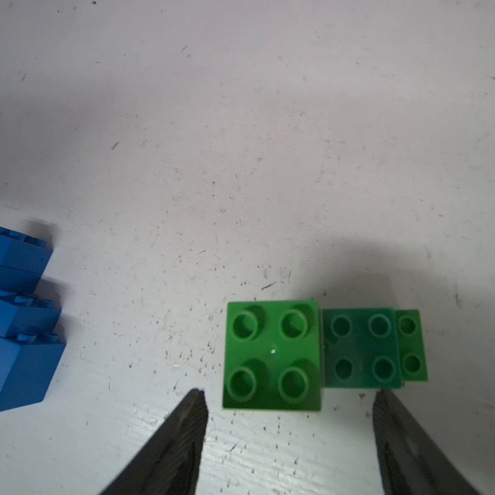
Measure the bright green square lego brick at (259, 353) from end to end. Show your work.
Actual size ≈ 3.1 cm
Opposite edges: (225, 353), (321, 355)
Size in the image = sqrt((321 - 225)^2 + (355 - 353)^2) = 96 px
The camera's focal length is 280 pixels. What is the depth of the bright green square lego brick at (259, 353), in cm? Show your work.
Distance = focal length * actual size / size in the image = 280 * 3.1 / 96 = 9.0 cm
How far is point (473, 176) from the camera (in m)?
0.193
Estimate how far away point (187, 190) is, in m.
0.225
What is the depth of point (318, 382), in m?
0.084
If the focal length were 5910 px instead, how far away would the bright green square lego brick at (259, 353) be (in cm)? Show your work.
Distance = focal length * actual size / size in the image = 5910 * 3.1 / 96 = 190.8 cm
